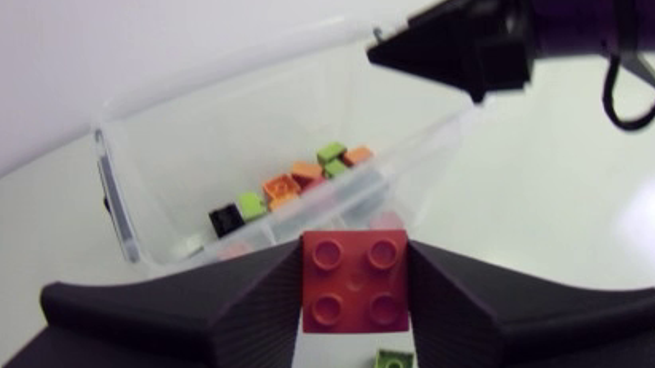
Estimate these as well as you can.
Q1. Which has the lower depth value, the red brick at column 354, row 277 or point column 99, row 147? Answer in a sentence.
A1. The red brick at column 354, row 277 is nearer the lens.

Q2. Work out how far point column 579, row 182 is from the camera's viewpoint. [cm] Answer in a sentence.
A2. It's 41.8 cm away.

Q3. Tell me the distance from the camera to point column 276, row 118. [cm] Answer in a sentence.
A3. It's roughly 36.1 cm from the lens.

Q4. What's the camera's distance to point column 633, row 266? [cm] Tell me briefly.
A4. 32.0 cm or so.

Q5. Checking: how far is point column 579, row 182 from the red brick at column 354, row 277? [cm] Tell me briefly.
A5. Close to 46.8 cm.

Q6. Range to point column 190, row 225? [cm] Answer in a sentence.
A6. Point column 190, row 225 sits about 36.2 cm away.

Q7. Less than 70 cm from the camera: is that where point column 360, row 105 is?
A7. Yes

